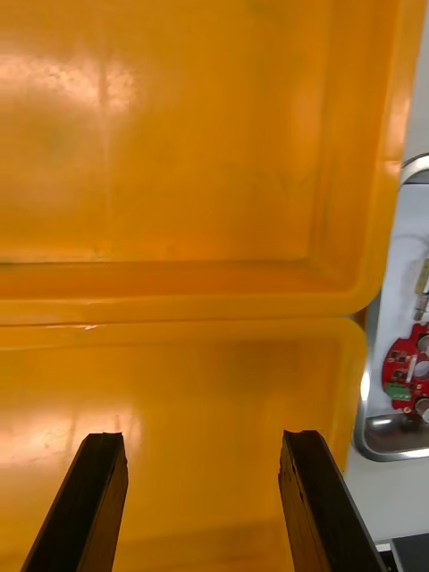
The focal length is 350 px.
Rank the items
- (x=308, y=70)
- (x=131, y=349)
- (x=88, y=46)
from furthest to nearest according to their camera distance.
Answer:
(x=131, y=349), (x=308, y=70), (x=88, y=46)

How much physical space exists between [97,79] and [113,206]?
8.0 centimetres

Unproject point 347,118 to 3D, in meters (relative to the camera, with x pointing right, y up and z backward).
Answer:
(0.090, 0.102, -0.223)

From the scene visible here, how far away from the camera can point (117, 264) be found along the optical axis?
9.94 inches

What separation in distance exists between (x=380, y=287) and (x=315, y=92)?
14.1 centimetres

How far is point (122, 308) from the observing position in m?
0.20

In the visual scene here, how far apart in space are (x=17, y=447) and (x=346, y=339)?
268 millimetres

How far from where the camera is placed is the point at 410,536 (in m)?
0.39

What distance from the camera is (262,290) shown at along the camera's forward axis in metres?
0.21

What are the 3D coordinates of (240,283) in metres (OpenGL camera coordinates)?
(0.022, -0.004, -0.223)

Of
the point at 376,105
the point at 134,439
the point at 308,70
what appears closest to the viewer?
the point at 376,105

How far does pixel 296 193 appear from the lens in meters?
0.26

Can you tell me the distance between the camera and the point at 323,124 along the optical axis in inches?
9.78

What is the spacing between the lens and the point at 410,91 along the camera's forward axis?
0.613 ft

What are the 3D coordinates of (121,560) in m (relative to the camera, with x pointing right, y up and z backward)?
(-0.080, -0.270, -0.330)

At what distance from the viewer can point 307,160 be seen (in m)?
0.25

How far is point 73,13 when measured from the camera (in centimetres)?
21.0

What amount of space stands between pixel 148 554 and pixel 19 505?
0.431 ft

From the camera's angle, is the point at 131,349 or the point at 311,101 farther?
the point at 131,349

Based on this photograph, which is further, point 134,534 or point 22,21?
point 134,534

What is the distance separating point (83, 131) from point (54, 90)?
0.094 feet

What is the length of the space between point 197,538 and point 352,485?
0.16m
